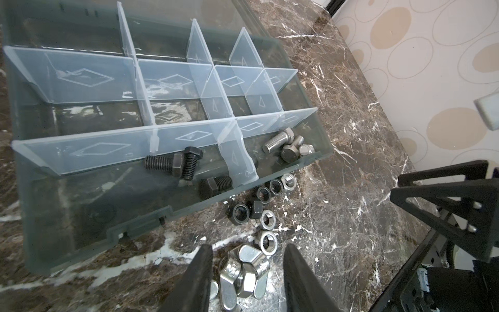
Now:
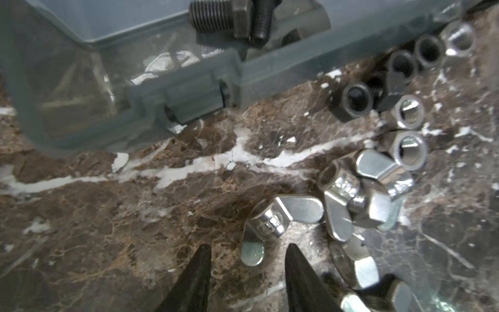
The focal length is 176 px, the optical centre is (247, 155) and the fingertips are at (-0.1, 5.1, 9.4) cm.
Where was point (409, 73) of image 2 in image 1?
[267, 198]
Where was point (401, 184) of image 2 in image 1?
[263, 265]
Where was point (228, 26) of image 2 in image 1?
[168, 169]
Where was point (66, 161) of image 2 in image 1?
[0, 271]
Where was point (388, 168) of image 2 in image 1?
[256, 255]
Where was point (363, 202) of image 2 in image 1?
[242, 279]
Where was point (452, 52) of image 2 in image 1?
[286, 188]
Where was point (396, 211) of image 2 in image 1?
[265, 283]
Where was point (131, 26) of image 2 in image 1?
[98, 165]
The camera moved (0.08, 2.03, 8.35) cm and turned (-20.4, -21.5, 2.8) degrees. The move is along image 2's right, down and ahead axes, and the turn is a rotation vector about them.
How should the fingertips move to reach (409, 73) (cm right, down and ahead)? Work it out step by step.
Same point in image 1: (267, 198)
Lens distortion: small
Without the rotation = (267, 198) rotated by (20.4, 21.5, -2.8) degrees = (341, 132)
Disparity in x = 341 − 409 = -68 px
Pixels from centre = 341 − 247 = 94 px
Depth = (focal length × move right − pixels from centre × move ahead) ÷ disparity = (176 × 0.08 − 94 × 8.35) ÷ (-68) = (14.08 − 784.9) ÷ (-68) = -770.82 ÷ (-68) = 11.3 cm
Right of the camera ≈ 10.5 cm
Down from the camera ≈ -5.0 cm
From the fingertips = (right, down, depth) − fingertips = (10.5, -5.0, 11.3) − (-0.1, 5.1, 9.4) = (10.6, -10.1, 1.9) cm
Between the fingers? no
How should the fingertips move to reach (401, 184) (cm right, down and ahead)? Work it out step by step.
Same point in image 1: (263, 265)
Lens distortion: small
Without the rotation = (263, 265) rotated by (20.4, 21.5, -2.8) degrees = (332, 195)
Disparity in x = 332 − 401 = -69 px
Pixels from centre = 332 − 247 = 85 px
Depth = (focal length × move right − pixels from centre × move ahead) ÷ disparity = (176 × 0.08 − 85 × 8.35) ÷ (-69) = (14.08 − 709.75) ÷ (-69) = -695.67 ÷ (-69) = 10.1 cm
Right of the camera = (x − centre x) × depth ÷ focal length = (401 − 247) × 10.1 ÷ 176 = 8.8 cm
Down from the camera = (y − centre y) × depth ÷ focal length = (184 − 155) × 10.1 ÷ 176 = 1.7 cm
From the fingertips = (right, down, depth) − fingertips = (8.8, 1.7, 10.1) − (-0.1, 5.1, 9.4) = (8.9, -3.4, 0.7) cm
Between the fingers? no
